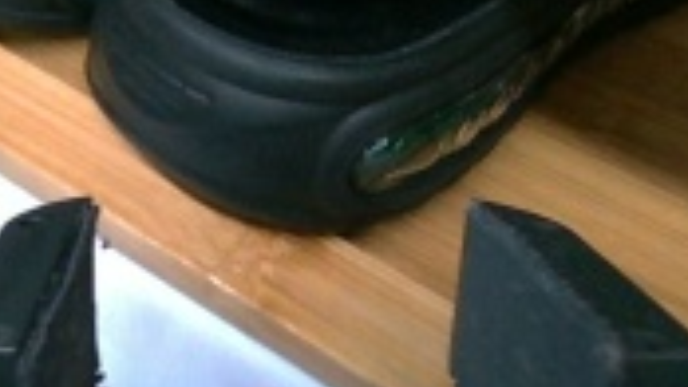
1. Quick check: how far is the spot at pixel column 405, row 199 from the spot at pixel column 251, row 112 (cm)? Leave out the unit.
3.3
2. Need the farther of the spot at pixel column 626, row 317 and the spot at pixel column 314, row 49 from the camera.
spot at pixel column 314, row 49
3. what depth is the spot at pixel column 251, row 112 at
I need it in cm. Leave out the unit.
12.8
